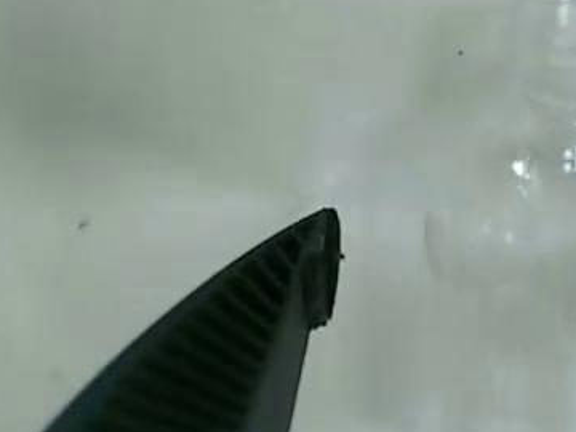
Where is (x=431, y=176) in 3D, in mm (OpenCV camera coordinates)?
(26, -7, 131)

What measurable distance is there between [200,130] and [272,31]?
0.95 inches

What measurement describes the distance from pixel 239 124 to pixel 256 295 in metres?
0.04

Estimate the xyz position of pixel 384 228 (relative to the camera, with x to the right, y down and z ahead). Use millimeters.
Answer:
(18, 2, 138)

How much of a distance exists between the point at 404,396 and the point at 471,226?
0.04 m

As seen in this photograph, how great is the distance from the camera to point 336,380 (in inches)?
6.11

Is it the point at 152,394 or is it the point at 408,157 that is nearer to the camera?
the point at 152,394

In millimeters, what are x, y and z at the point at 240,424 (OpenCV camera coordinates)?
(-5, 25, 91)

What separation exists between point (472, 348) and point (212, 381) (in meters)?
0.07

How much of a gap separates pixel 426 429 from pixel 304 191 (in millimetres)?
59

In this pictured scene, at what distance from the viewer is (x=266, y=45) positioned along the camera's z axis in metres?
0.13

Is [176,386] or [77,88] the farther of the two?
[77,88]

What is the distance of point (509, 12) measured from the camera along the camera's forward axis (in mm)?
116

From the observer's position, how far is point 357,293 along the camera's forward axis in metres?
0.14

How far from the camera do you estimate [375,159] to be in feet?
0.43

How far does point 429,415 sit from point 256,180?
0.203 feet

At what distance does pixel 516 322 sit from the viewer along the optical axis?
138mm

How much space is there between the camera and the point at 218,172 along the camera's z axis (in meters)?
0.14

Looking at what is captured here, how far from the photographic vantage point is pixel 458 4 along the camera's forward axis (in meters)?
0.12

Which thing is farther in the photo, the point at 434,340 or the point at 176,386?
the point at 434,340

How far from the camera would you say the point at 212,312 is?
107 millimetres
